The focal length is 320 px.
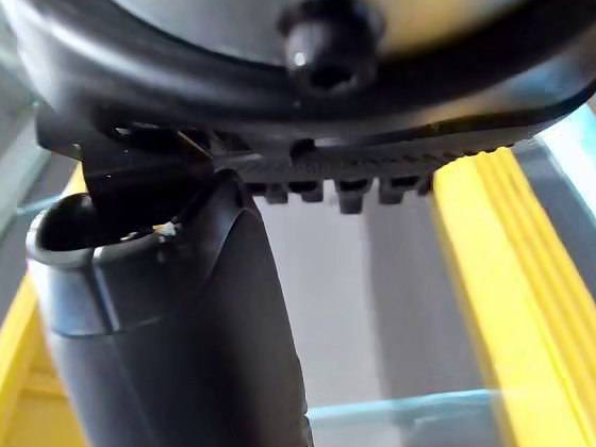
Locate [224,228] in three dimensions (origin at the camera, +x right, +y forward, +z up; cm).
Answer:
(-1.5, 6.3, -0.1)

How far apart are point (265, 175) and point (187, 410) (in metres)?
0.056

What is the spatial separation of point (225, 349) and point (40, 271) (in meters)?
0.034

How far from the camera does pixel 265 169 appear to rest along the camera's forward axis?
0.277 feet

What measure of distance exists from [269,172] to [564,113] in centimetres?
6.3

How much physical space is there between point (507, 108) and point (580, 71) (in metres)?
0.012

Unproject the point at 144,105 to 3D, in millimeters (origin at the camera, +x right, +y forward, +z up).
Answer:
(-26, 54, 20)

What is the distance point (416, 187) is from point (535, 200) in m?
0.265

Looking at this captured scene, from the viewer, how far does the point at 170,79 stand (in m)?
0.050

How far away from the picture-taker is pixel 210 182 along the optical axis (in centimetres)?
6.7

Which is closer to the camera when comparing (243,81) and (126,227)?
(243,81)

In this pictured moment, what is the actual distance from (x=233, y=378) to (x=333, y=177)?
0.177 ft

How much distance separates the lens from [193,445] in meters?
0.059

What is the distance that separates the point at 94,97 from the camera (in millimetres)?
55

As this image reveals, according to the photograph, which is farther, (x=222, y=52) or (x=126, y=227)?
(x=126, y=227)

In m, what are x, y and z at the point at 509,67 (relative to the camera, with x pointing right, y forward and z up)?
(0.032, 0.050, 0.024)

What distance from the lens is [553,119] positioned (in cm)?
6.3

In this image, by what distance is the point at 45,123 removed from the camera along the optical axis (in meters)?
0.064

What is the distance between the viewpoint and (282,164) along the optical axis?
0.080m

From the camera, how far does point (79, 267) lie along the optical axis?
0.052 m
